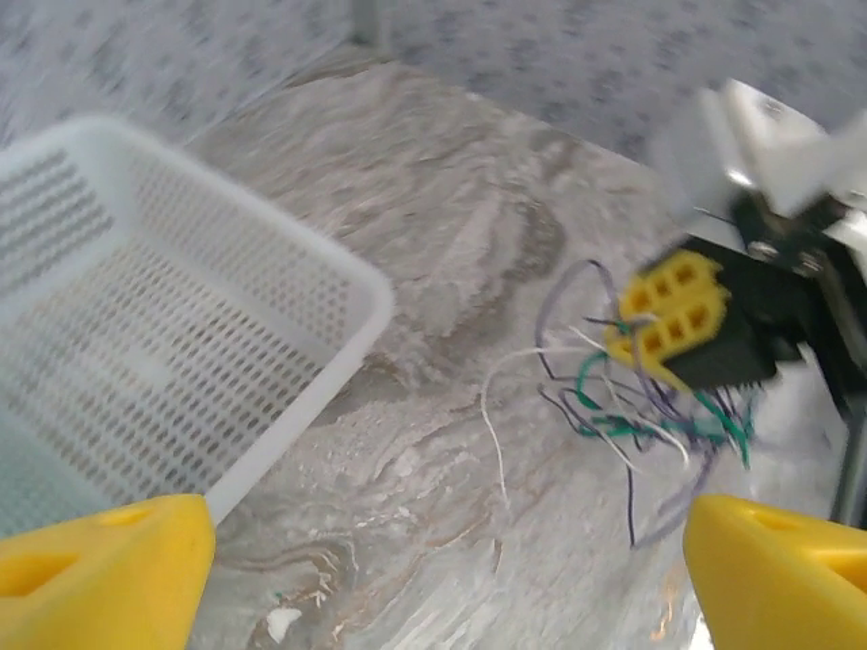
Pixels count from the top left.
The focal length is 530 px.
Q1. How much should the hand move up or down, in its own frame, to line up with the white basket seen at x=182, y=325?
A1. 12.4 centimetres down.

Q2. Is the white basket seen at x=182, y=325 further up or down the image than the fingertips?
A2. Up.

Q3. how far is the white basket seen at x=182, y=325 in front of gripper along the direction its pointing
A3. 33.8 centimetres.

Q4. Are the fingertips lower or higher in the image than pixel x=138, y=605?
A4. Higher.

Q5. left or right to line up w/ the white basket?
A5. Left.

